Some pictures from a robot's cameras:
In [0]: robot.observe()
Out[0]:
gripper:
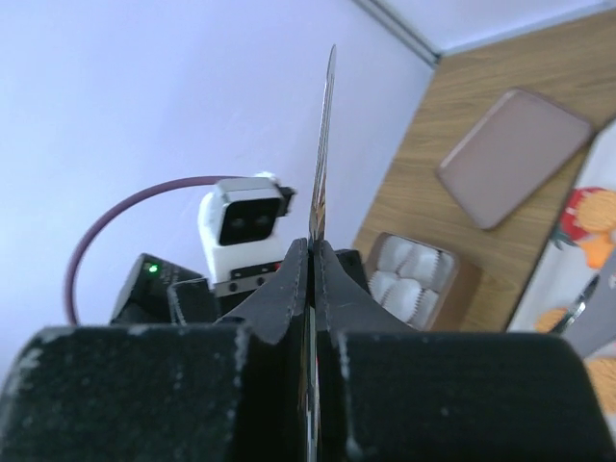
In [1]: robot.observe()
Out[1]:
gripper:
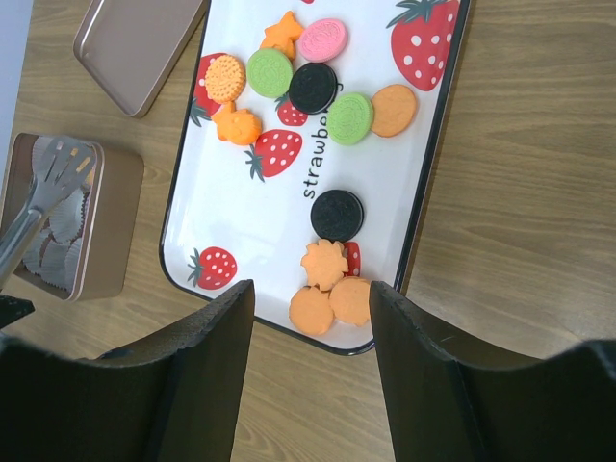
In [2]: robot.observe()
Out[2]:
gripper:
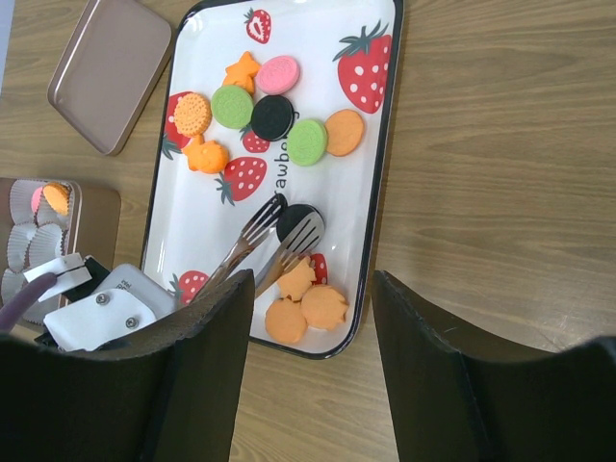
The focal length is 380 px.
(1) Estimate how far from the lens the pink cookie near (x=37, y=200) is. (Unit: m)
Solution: I'd say 0.500m.
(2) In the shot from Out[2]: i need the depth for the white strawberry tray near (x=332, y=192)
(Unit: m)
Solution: That's 0.346m.
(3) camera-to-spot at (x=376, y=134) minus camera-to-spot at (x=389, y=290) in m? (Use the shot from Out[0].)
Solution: 0.225m, approximately.
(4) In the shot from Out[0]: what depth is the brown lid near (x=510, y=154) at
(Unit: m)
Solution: About 0.602m.
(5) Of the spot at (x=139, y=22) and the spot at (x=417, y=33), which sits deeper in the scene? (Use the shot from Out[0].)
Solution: My answer is the spot at (x=417, y=33).
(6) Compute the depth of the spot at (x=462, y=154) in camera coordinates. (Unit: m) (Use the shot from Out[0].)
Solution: It's about 0.702m away.
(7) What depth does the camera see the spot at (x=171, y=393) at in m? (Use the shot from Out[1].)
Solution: Roughly 0.067m.
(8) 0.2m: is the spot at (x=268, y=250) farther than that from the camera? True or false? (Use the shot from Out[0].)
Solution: true
